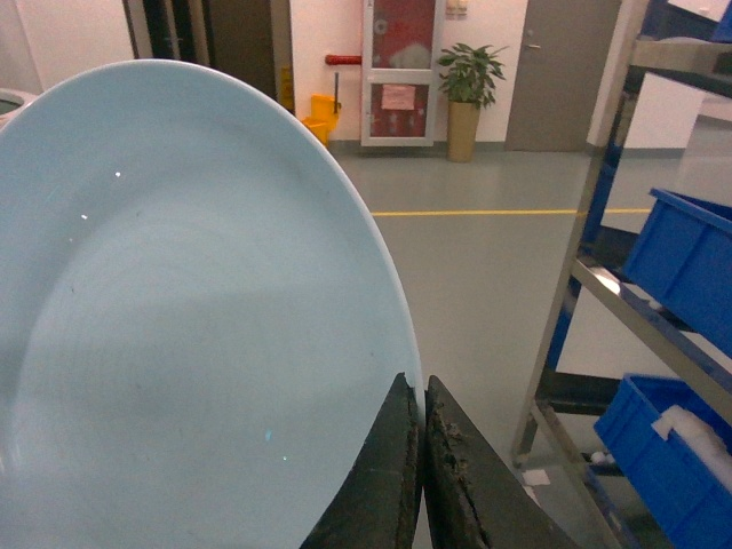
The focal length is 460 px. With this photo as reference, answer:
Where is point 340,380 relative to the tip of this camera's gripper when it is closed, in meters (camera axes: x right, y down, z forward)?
(-0.017, 0.001, 0.014)

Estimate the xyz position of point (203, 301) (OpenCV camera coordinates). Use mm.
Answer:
(-48, 5, 130)

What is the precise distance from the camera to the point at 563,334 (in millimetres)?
1073

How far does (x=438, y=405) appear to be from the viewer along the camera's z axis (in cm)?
8.5

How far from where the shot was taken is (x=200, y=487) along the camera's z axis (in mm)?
129

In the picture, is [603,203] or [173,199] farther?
[603,203]

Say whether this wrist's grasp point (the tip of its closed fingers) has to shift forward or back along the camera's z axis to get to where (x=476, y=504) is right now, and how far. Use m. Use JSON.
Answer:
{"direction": "back", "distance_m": 0.036}

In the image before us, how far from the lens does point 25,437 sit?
148mm

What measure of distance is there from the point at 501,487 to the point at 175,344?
10.1 centimetres

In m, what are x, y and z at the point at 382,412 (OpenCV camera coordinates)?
(0.002, 0.023, 0.084)

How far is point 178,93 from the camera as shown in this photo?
0.380ft

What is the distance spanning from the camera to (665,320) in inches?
30.22

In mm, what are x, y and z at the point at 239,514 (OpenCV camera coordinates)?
(-36, 62, 124)

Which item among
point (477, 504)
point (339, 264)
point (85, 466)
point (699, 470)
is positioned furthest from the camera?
point (699, 470)

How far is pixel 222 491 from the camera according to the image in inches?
4.97

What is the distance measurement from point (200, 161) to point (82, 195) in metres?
0.047

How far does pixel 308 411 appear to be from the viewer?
0.118 m

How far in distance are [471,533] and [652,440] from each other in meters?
1.060

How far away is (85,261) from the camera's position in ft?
0.486

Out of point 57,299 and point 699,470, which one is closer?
point 57,299

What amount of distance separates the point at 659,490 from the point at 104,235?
1.075 meters

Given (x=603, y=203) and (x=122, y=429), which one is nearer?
(x=122, y=429)

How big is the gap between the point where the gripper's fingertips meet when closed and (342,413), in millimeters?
23

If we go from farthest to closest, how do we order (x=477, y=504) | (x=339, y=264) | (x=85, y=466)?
(x=85, y=466) → (x=339, y=264) → (x=477, y=504)

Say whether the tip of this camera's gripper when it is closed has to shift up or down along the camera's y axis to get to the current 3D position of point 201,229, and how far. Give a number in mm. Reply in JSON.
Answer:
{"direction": "up", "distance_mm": 39}

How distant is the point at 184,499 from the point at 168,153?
0.327ft

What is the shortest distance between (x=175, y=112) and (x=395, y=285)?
82 mm
